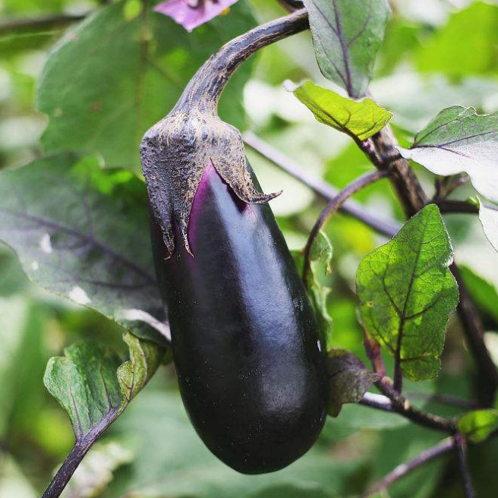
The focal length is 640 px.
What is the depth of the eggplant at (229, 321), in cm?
35.6
